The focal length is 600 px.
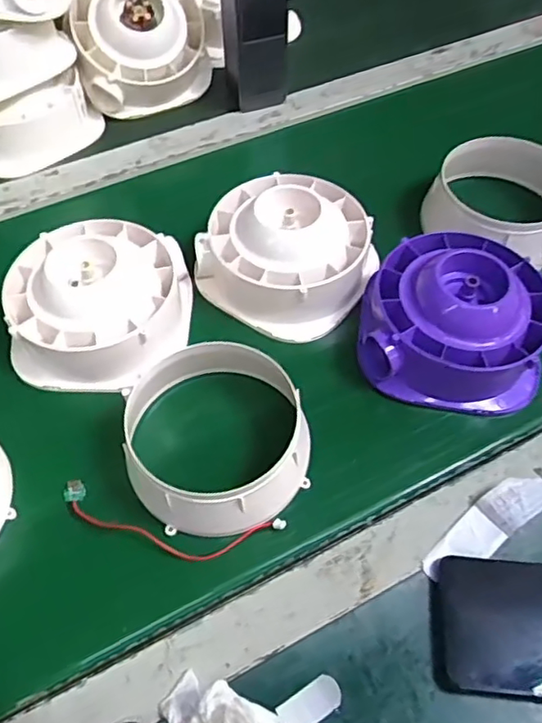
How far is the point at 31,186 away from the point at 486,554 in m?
0.509

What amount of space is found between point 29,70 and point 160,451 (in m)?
0.385

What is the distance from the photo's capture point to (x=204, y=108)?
659 millimetres

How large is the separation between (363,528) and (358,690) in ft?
0.313

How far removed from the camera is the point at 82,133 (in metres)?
0.611

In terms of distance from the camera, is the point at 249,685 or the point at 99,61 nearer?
the point at 249,685

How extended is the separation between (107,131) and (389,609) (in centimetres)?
54.3

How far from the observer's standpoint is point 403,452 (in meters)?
0.503

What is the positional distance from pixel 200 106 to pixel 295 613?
0.532 meters

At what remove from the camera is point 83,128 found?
611 mm

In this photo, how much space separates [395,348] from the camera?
429 millimetres

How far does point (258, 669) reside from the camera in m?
0.348

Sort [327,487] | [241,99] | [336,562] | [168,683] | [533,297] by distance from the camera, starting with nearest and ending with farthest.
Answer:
[168,683] < [336,562] < [533,297] < [327,487] < [241,99]

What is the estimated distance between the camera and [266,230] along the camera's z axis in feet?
1.574

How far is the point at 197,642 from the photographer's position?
355mm

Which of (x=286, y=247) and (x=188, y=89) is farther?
(x=188, y=89)

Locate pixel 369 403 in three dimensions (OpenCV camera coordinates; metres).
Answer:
(0.083, 0.035, 0.503)

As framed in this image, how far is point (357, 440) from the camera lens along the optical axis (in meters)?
0.527

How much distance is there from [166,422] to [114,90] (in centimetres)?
36.5

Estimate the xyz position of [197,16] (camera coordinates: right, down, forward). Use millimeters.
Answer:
(-74, -350, 614)

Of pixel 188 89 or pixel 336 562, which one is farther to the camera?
pixel 188 89

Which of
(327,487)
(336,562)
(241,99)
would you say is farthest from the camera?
(241,99)

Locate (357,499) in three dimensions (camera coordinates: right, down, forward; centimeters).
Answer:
(7.9, 12.7, 55.0)
